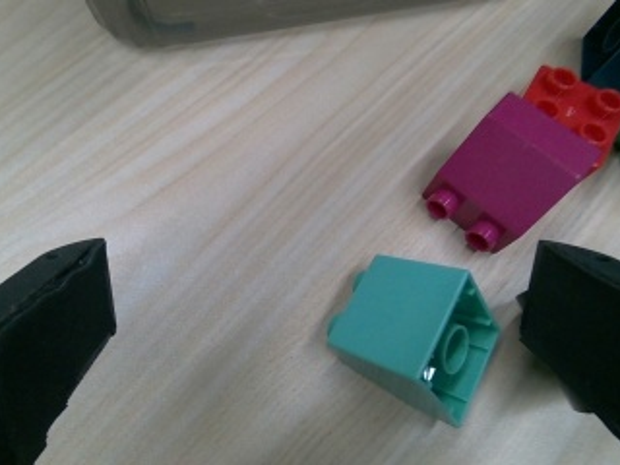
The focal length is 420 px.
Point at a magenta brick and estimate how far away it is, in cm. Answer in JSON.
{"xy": [512, 169], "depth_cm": 12.5}
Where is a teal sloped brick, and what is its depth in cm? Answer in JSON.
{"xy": [409, 336], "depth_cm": 10.4}
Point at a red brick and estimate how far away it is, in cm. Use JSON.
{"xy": [580, 95], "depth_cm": 14.4}
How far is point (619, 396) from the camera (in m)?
0.071
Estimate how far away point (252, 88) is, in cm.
16.7
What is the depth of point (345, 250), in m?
0.141
